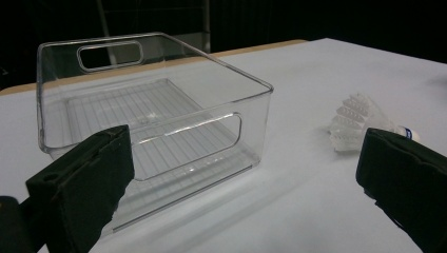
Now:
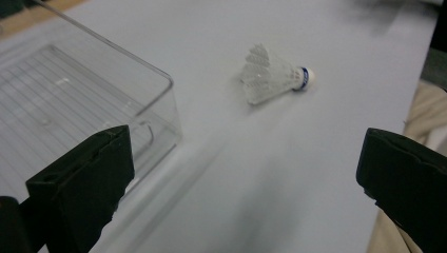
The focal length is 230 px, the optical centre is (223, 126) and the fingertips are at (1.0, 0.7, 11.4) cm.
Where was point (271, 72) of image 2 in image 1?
[365, 126]
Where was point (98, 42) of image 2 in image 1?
[217, 69]
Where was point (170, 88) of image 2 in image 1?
[269, 92]
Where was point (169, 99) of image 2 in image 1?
[265, 102]
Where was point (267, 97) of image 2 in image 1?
[356, 148]
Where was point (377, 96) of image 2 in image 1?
out of view
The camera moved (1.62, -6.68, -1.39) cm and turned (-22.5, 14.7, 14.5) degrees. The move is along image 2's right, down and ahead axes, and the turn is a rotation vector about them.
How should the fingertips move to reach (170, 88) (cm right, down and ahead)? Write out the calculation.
Match in image 1: (269, 92)
Lens distortion: small
With the camera's turn undone = (269, 92) rotated by (22.5, -14.7, -14.5) degrees = (188, -15)
Shift in y = -15 - 88 = -103 px
Pixels from centre = -15 - 126 = -141 px
Depth = (focal length * move down - pixels from centre * move ahead) / shift = (230 * (-6.68) - (-141) * (-1.39)) / (-103) = (-1536.4 - 195.99) / (-103) = -1732.39 / (-103) = 16.8 cm
Right of the camera = (x - centre x) * depth / focal length = (170 - 223) * 16.8 / 230 = -3.9 cm
Down from the camera = (y - centre y) * depth / focal length = (88 - 126) * 16.8 / 230 = -2.8 cm
Offset = (right, down, depth) - fingertips = (-3.9, -2.8, 16.8) - (1.0, 0.7, 11.4) = (-4.9, -3.5, 5.4) cm
Would the fingertips close on that exact spot? no
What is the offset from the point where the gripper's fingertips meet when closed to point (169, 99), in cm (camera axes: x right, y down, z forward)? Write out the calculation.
Match in image 1: (265, 102)
Lens distortion: small
With the camera's turn undone = (265, 102) rotated by (22.5, -14.7, -14.5) degrees = (186, -1)
Shift in y = -1 - 99 = -100 px
Pixels from centre = -1 - 126 = -127 px
Depth = (focal length * move down - pixels from centre * move ahead) / shift = (230 * (-6.68) - (-127) * (-1.39)) / (-100) = (-1536.4 - 176.53) / (-100) = -1712.93 / (-100) = 17.1 cm
Right of the camera = (x - centre x) * depth / focal length = (169 - 223) * 17.1 / 230 = -4.0 cm
Down from the camera = (y - centre y) * depth / focal length = (99 - 126) * 17.1 / 230 = -2.0 cm
Offset = (right, down, depth) - fingertips = (-4.0, -2.0, 17.1) - (1.0, 0.7, 11.4) = (-5.0, -2.7, 5.7) cm
Would the fingertips close on that exact spot? no
